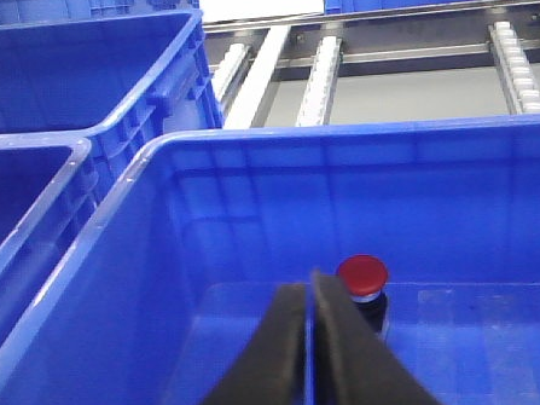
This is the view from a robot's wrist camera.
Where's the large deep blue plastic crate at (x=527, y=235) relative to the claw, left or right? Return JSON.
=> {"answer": "right"}
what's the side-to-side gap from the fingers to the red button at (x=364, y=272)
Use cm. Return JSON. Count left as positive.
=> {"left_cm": -4.5}
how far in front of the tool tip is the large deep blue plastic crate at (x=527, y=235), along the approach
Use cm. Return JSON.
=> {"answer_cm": 33.1}
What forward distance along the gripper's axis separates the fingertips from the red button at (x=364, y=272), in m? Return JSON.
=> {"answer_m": 0.288}
